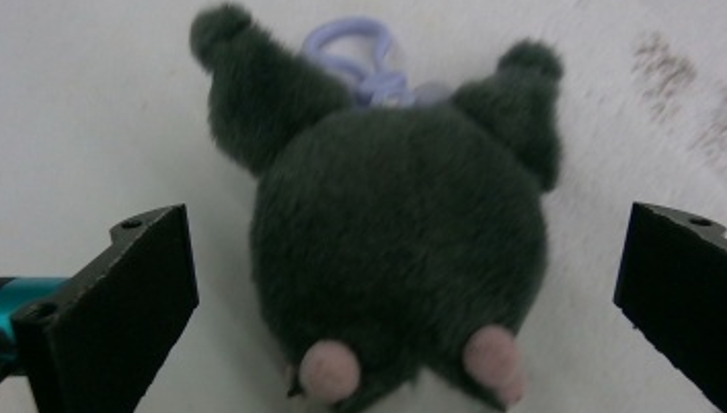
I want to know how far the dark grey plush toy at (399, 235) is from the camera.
8.7 cm.
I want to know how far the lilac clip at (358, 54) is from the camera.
14.1 cm.
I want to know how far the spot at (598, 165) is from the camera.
12.7 cm.
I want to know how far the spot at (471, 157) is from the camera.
9.2 cm.
